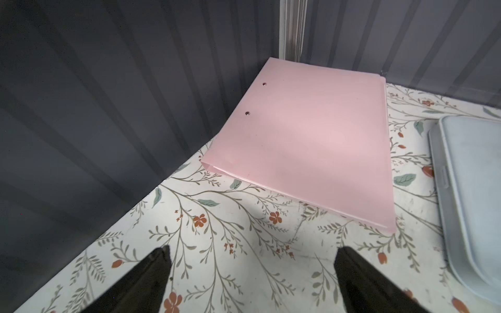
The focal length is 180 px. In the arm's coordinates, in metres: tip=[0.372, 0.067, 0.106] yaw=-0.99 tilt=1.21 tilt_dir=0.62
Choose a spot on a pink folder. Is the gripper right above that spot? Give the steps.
Pink folder: at (301, 141)
Going straight down, the gripper lands at: (259, 286)
Offset right in the image ≈ 0.068 m
Offset up in the image ≈ 0.162 m
Image right, in the arm's axes = (cos(yaw), sin(yaw)) = (cos(-0.99), sin(-0.99)) = (0.549, -0.836)
Image up, in the arm's axes = (-sin(yaw), cos(yaw)) = (0.836, 0.549)
Move = offset right × image right + offset up × image up = 0.068 × (0.549, -0.836) + 0.162 × (0.836, 0.549) = (0.173, 0.032) m
Target = tip + move = (0.372, 0.067) + (0.173, 0.032) = (0.545, 0.099) m
Length of the move = √(0.173² + 0.032²) = 0.176 m
Lined up (within 0.02 m)? 0.176 ≥ 0.02, so no
